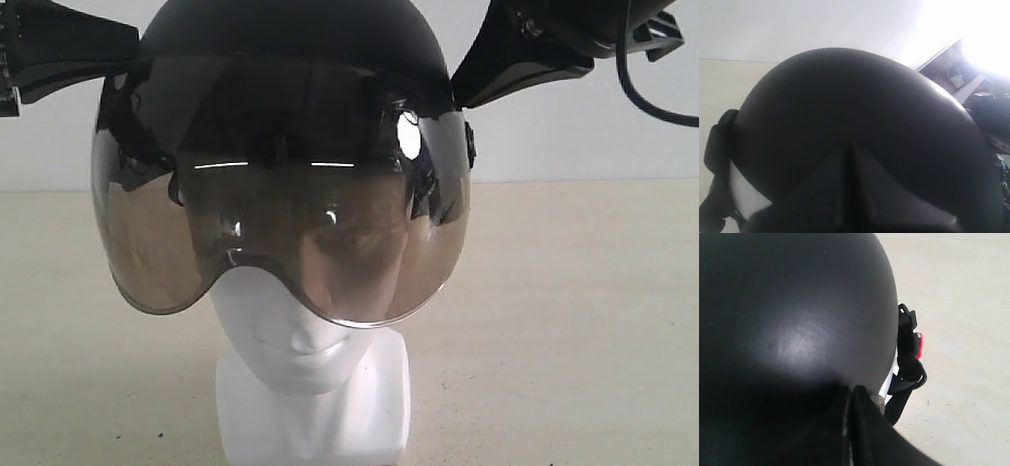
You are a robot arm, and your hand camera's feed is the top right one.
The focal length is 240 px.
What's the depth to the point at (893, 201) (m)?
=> roughly 0.066 meters
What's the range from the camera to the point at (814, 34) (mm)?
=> roughly 693 millimeters
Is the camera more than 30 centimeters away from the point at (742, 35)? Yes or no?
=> yes
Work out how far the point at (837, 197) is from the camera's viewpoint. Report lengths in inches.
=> roughly 2.7 inches
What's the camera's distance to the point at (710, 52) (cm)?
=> roughly 56.0 centimeters
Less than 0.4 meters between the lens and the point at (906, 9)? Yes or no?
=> no
